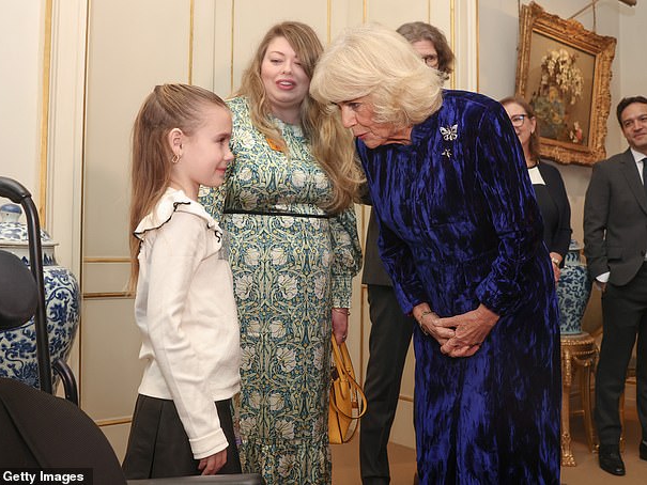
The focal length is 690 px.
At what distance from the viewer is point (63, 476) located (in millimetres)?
861

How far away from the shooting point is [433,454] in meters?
1.89

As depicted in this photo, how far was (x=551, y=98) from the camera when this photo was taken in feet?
16.3

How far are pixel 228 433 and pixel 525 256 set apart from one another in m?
0.86

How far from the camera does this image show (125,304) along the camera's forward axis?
3.39 m

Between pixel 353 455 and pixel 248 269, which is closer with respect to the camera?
pixel 248 269

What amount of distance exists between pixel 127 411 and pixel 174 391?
2038mm

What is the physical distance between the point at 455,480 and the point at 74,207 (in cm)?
207

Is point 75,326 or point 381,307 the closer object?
point 75,326

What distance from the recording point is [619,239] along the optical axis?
4.13 meters

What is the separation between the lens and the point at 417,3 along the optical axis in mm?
4316

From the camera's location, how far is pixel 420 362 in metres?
1.99

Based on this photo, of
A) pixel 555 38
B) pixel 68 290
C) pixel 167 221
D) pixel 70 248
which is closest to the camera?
pixel 167 221

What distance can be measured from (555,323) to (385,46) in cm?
87

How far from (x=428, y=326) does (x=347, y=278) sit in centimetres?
74

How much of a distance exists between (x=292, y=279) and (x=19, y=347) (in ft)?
2.93

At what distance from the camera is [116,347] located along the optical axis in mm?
3333

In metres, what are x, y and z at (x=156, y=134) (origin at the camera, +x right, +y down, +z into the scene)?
(-0.43, -0.28, 1.80)

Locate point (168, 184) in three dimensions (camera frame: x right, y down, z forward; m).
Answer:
(-0.40, -0.15, 1.76)

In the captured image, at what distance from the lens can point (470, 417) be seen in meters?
1.80

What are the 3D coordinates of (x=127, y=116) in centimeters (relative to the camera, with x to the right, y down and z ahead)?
(-96, -61, 338)

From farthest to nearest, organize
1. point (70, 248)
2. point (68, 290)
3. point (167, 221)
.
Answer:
point (70, 248) → point (68, 290) → point (167, 221)
